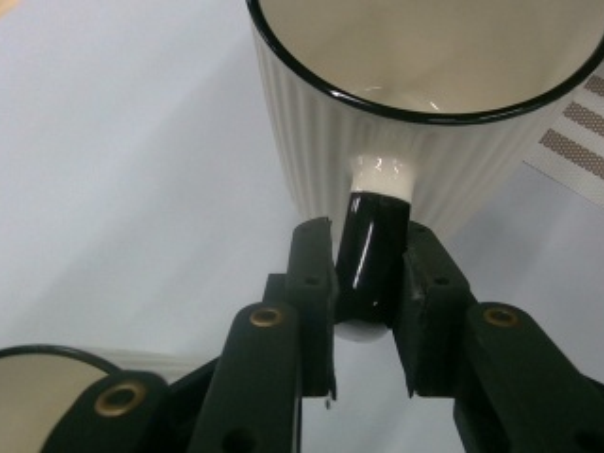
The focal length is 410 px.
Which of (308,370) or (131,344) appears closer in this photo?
(308,370)

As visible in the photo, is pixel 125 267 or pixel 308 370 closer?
pixel 308 370

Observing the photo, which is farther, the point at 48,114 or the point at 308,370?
the point at 48,114

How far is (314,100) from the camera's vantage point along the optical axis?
7.1 cm

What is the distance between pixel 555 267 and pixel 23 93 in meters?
0.318

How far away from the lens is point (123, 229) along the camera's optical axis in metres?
0.220

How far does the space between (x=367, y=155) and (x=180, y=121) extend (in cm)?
18.5

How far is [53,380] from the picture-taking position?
0.125 m

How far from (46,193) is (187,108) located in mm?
92

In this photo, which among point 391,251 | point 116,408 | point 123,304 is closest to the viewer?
point 116,408

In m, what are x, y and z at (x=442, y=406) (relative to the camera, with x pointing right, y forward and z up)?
(0.061, 0.175, -0.078)

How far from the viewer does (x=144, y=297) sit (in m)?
0.206

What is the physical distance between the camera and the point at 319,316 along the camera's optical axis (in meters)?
0.073

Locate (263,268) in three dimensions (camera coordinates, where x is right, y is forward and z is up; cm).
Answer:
(-1.9, 20.4, -2.1)

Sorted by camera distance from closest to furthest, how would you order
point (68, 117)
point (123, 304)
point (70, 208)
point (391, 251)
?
1. point (391, 251)
2. point (123, 304)
3. point (70, 208)
4. point (68, 117)

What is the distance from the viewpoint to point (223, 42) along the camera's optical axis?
0.254 meters

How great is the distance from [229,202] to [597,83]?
0.212 meters

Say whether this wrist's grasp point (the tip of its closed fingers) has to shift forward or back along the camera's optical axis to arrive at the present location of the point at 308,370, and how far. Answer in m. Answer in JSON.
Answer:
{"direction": "back", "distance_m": 0.038}

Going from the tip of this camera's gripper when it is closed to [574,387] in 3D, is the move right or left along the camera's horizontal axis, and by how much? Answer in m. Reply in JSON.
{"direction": "right", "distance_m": 0.021}

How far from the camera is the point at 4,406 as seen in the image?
124mm

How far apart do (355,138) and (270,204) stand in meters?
0.142

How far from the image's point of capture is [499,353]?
0.059 meters

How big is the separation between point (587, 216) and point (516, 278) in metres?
0.050

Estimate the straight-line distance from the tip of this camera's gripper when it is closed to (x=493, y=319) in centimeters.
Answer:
4.9

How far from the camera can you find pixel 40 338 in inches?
8.07

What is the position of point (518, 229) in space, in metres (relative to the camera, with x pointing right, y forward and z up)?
(0.106, 0.196, -0.001)

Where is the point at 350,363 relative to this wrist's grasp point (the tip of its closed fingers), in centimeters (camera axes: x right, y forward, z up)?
(0.7, 7.3, -5.6)
